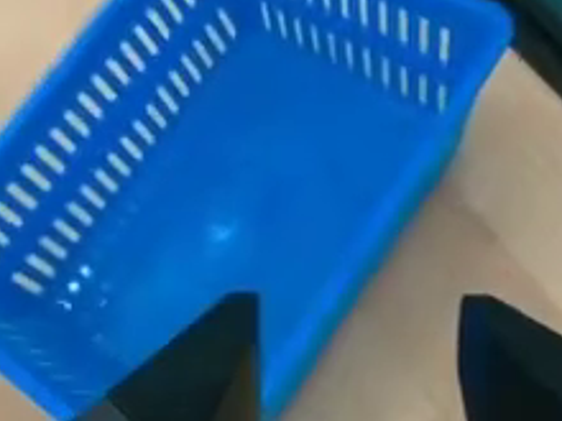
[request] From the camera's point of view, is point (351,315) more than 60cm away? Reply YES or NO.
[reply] NO
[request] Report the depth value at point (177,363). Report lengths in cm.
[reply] The z-distance from the camera to point (177,363) is 8.5cm.
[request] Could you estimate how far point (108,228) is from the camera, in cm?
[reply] Along the camera's viewing axis, point (108,228) is 28.1cm out.
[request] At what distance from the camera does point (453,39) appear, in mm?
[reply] The depth of point (453,39) is 232mm.
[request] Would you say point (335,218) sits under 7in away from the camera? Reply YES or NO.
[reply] NO
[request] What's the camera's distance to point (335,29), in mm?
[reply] The distance between the lens and point (335,29) is 269mm.
